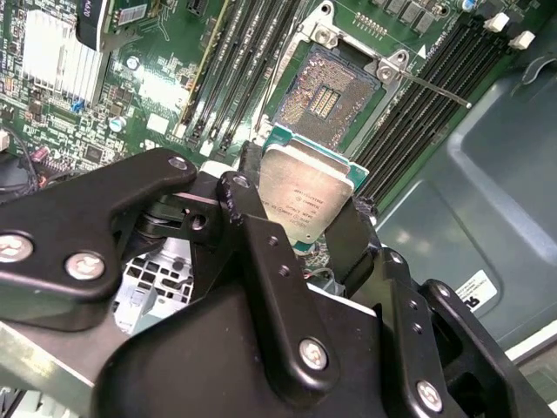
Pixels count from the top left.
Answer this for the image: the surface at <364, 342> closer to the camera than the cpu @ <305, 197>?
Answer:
Yep
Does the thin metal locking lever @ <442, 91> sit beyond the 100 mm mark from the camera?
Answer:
Yep
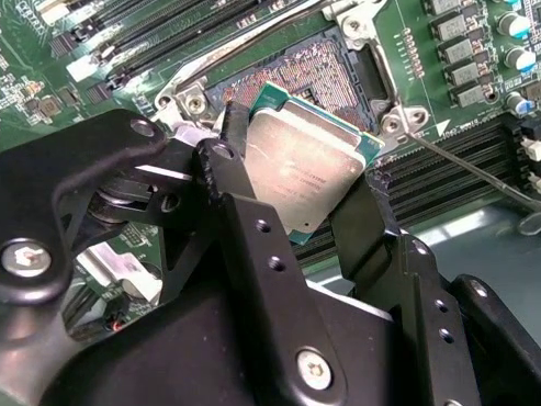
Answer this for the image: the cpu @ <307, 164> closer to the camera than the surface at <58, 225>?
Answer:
Nope
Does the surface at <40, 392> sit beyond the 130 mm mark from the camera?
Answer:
Nope
